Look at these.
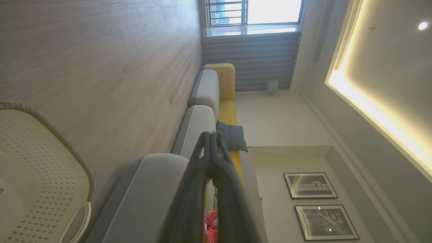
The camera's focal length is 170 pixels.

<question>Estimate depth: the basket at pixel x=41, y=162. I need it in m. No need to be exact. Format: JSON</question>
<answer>{"value_m": 0.4}</answer>
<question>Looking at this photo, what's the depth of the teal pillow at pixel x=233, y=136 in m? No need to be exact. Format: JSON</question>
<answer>{"value_m": 2.1}</answer>
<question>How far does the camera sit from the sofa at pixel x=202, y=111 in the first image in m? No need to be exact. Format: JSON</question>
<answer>{"value_m": 1.8}</answer>
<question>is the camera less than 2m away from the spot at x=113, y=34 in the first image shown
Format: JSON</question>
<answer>{"value": true}</answer>
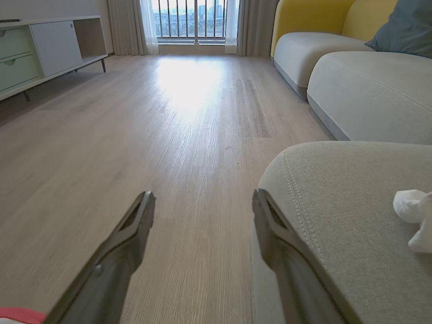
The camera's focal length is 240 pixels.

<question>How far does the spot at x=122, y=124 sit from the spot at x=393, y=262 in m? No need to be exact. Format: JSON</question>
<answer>{"value_m": 1.3}</answer>
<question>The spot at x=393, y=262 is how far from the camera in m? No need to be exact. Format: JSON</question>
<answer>{"value_m": 0.2}</answer>
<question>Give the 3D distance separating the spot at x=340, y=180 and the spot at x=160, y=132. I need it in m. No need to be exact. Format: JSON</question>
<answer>{"value_m": 1.0}</answer>
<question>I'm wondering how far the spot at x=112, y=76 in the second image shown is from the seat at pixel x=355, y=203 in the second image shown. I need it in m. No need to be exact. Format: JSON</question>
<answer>{"value_m": 2.4}</answer>
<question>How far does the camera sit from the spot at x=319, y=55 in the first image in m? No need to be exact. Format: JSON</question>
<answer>{"value_m": 3.3}</answer>
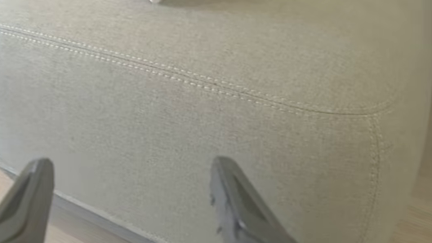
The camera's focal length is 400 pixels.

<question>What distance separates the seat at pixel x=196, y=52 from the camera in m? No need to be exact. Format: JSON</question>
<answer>{"value_m": 0.4}</answer>
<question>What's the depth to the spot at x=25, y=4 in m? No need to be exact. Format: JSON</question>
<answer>{"value_m": 0.4}</answer>
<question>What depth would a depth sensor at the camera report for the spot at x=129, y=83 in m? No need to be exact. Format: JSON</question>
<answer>{"value_m": 0.4}</answer>
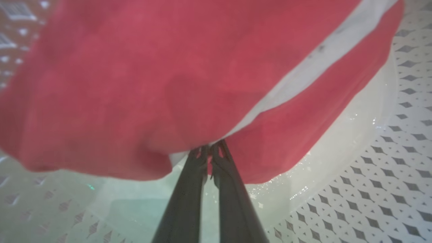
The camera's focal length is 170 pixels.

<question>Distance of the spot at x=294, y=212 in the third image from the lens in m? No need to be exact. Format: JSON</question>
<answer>{"value_m": 0.4}</answer>
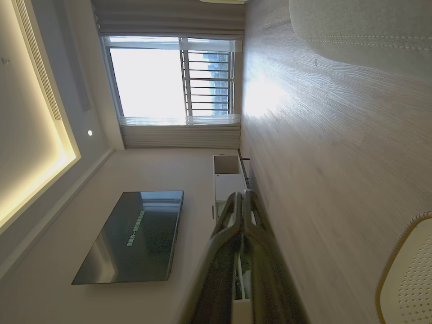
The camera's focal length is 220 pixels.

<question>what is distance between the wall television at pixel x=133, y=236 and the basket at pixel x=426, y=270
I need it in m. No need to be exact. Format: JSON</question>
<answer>{"value_m": 2.1}</answer>
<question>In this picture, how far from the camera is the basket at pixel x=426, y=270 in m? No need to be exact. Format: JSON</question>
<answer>{"value_m": 0.4}</answer>
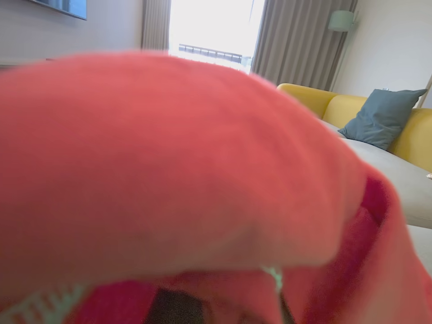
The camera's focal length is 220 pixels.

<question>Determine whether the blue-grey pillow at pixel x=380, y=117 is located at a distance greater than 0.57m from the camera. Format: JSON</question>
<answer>{"value": true}</answer>
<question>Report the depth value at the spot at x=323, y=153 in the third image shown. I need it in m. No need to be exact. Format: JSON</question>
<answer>{"value_m": 0.3}</answer>
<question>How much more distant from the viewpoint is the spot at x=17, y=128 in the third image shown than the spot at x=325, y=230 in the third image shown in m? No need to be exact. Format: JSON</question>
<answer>{"value_m": 0.1}</answer>
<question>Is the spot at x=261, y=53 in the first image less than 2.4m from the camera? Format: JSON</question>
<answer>{"value": false}</answer>
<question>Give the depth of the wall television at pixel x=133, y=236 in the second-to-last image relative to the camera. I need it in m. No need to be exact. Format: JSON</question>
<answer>{"value_m": 2.1}</answer>
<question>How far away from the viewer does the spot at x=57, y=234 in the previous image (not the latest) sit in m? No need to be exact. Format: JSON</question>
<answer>{"value_m": 2.4}</answer>
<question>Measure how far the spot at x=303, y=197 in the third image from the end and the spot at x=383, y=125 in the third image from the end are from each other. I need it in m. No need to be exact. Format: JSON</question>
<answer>{"value_m": 0.1}</answer>
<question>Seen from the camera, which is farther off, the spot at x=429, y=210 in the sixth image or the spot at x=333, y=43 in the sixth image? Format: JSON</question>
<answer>{"value": "spot at x=333, y=43 in the sixth image"}</answer>
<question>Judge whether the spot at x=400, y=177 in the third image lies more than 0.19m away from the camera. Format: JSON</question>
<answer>{"value": true}</answer>
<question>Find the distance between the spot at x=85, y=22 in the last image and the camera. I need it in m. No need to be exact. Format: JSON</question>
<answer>{"value_m": 2.0}</answer>
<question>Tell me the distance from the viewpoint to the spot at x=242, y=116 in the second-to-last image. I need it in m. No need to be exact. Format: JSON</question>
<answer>{"value_m": 3.5}</answer>
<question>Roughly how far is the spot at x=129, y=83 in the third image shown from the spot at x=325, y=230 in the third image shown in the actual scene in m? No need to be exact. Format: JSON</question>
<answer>{"value_m": 0.2}</answer>
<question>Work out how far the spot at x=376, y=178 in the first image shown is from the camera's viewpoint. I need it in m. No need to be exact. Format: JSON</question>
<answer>{"value_m": 2.1}</answer>
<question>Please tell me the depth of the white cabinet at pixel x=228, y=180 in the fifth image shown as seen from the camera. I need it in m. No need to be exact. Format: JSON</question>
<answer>{"value_m": 2.3}</answer>
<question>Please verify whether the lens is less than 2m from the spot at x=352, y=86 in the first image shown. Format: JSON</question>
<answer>{"value": false}</answer>
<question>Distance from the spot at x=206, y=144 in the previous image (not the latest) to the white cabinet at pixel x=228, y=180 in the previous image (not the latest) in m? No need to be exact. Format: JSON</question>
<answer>{"value_m": 1.6}</answer>
